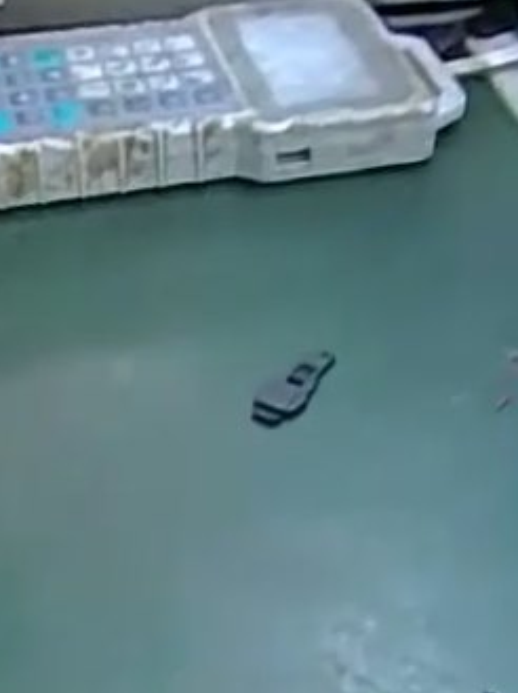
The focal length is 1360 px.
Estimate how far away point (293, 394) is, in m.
0.465
